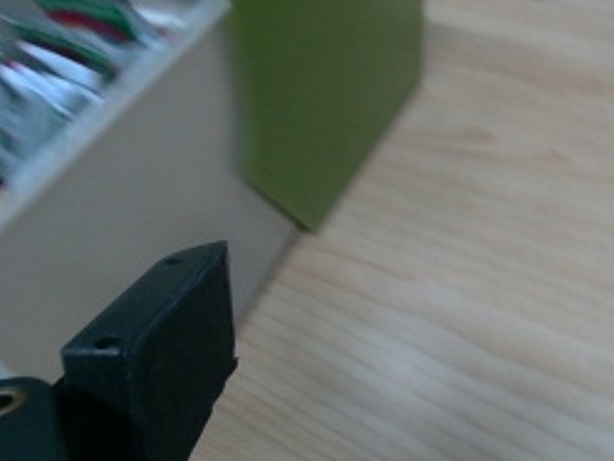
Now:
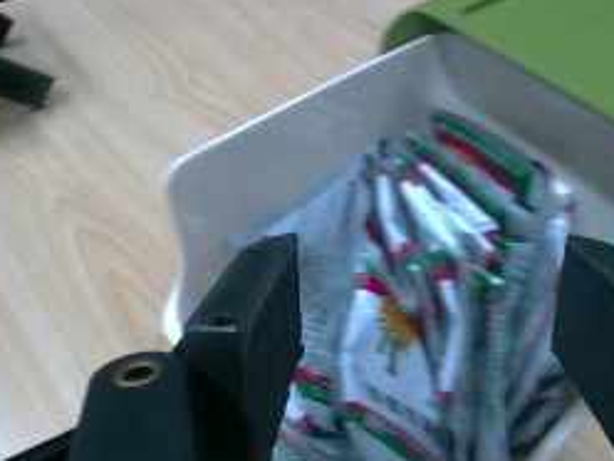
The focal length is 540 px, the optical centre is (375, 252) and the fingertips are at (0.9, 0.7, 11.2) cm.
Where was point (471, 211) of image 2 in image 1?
[82, 73]
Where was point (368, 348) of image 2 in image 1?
out of view
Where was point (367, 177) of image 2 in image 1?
out of view
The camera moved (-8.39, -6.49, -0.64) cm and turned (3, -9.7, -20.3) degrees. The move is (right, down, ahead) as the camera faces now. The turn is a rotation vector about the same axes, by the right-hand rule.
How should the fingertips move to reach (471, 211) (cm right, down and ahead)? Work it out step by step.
In image 1: (82, 73)
Lens distortion: small
With the camera's turn undone = (82, 73) rotated by (-3, 9.7, 20.3) degrees = (261, 46)
Parallax in x = 261 - 471 = -210 px
Pixels from centre = 261 - 375 = -114 px
Depth = (focal length * move right - pixels from centre * move ahead) / parallax = (540 * (-8.39) - (-114) * (-0.64)) / (-210) = (-4530.6 - 72.96) / (-210) = -4603.56 / (-210) = 21.9 cm
Right of the camera = (x - centre x) * depth / focal length = (471 - 375) * 21.9 / 540 = 3.9 cm
Down from the camera = (y - centre y) * depth / focal length = (211 - 252) * 21.9 / 540 = -1.7 cm
From the fingertips = (right, down, depth) - fingertips = (3.9, -1.7, 21.9) - (0.9, 0.7, 11.2) = (3.0, -2.4, 10.7) cm
Between the fingers? no
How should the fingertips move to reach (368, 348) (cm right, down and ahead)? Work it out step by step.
In image 1: out of view, so can't triangulate
Estimated depth ≈ 17.6 cm
Right of the camera = (x - centre x) * depth / focal length = (368 - 375) * 17.6 / 540 = -0.2 cm
Down from the camera = (y - centre y) * depth / focal length = (348 - 252) * 17.6 / 540 = 3.1 cm
From the fingertips = (right, down, depth) - fingertips = (-0.2, 3.1, 17.6) - (0.9, 0.7, 11.2) = (-1.1, 2.4, 6.4) cm
Between the fingers? no
